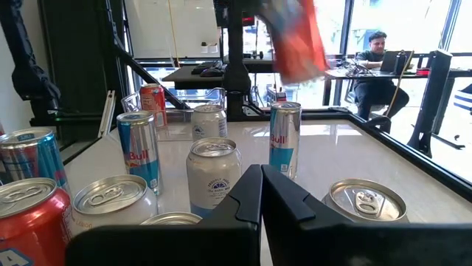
How much further along its pointing direction must the tool tip go to reach the level of the silver can @ (214, 159)?
13.5 cm
How big is the gap between the gripper tips and the blue can @ (135, 122)?
26.9 cm
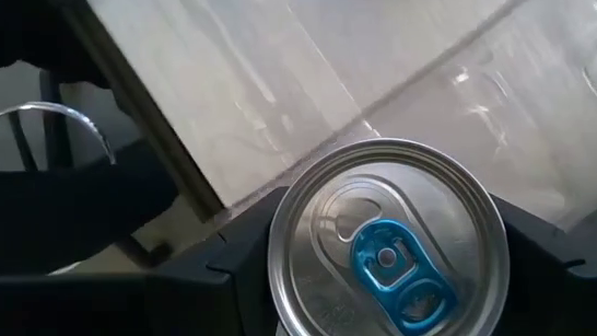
How big is the gap between the gripper tips and the can @ (388, 253)?
2.5 cm
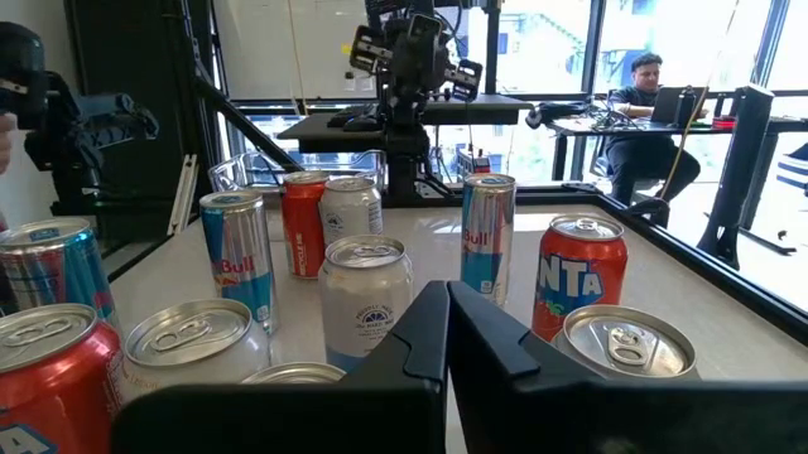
How big is the gap between the gripper tips and the red soda can @ (304, 183)?
36.9 cm
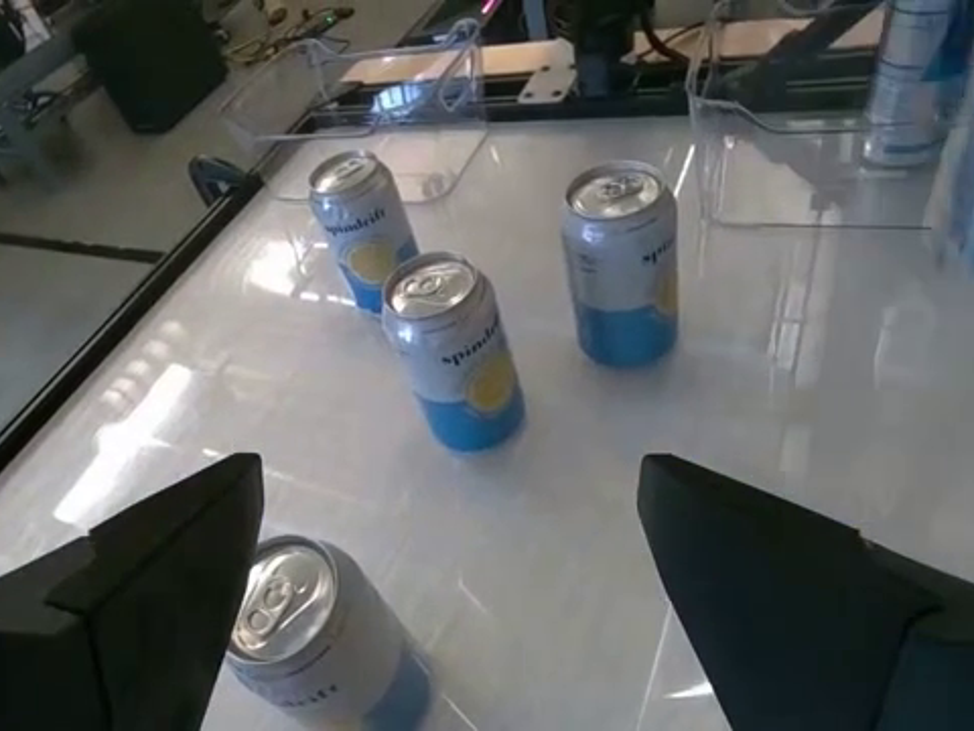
How big is the gap between the gripper tips and the silver-topped can @ (358, 206)?
39.2 cm
